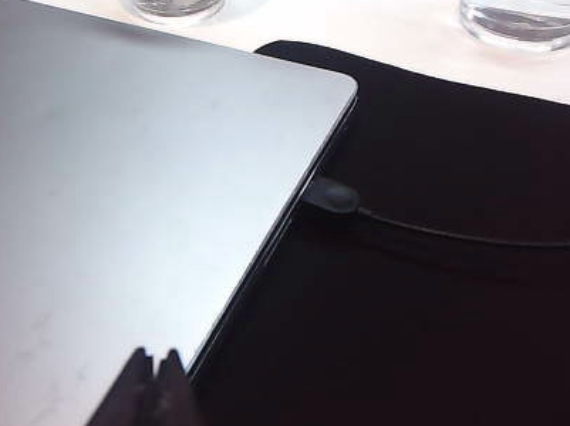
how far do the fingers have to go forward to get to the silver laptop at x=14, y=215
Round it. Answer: For the fingertips to be even with the silver laptop at x=14, y=215, the arm must advance 12 cm.
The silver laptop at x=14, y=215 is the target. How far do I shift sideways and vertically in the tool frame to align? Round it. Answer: In the gripper's frame, pointing the fingers straight at the silver laptop at x=14, y=215 calls for a shift of 7 cm left and 7 cm down.
